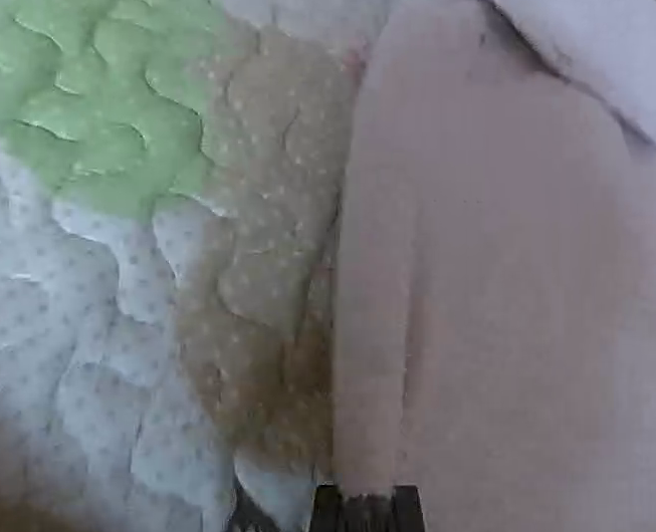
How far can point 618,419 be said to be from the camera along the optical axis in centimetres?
18.3

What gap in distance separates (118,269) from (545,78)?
8.16 inches

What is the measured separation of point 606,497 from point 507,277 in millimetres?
76

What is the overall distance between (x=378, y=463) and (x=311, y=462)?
16mm

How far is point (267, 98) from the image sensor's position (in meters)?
0.178

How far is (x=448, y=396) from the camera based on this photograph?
0.159 meters

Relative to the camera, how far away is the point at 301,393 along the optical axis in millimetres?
148

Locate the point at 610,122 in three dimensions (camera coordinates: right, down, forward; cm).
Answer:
(13.2, -7.1, 26.6)

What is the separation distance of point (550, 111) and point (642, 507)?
163 millimetres

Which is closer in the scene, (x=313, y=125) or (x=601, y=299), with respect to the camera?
(x=313, y=125)

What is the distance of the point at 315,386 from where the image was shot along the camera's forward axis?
15.0 centimetres

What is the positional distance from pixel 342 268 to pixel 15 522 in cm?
10.1

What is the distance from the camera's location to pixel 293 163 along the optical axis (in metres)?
0.171

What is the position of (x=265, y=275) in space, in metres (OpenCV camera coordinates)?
(-0.016, 0.002, 0.155)

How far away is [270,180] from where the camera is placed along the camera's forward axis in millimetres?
166

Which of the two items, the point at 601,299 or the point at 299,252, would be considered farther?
the point at 601,299

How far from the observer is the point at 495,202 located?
0.202 metres

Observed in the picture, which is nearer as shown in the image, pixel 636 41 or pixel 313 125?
pixel 313 125

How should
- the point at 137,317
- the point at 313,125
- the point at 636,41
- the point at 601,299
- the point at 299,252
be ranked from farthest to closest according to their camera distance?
the point at 636,41, the point at 601,299, the point at 313,125, the point at 299,252, the point at 137,317

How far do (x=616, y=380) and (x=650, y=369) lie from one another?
22 mm

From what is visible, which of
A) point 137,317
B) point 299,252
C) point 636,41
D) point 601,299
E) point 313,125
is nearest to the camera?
point 137,317

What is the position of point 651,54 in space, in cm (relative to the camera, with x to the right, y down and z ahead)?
(19.4, -13.6, 32.8)

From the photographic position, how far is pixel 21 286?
5.03 inches
